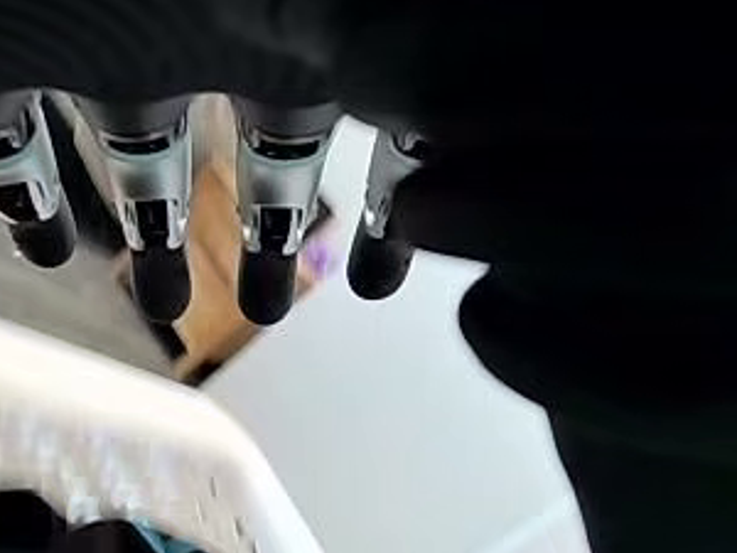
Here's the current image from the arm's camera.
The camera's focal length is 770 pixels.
Q1. What's the straight distance from the spot at pixel (261,222) over to the spot at pixel (433,126)? (Unit: inches)
A1. approximately 4.0 in

Q2. distance from camera to the spot at pixel (382,431)? (Unit: inches)
A2. approximately 53.7 in

Q3. What is the distance between the camera and the spot at pixel (42,192)? (Unit: inches)
A3. approximately 5.4 in

Q4. distance from camera to the spot at pixel (391,436)? (Unit: inches)
A4. approximately 53.5 in

Q5. Pick the nearer of the spot at pixel (423,237) and the spot at pixel (261,222).
A5. the spot at pixel (423,237)

Q6. Please verify whether the lens is less than 1 in from the spot at pixel (148,74).
A6. no

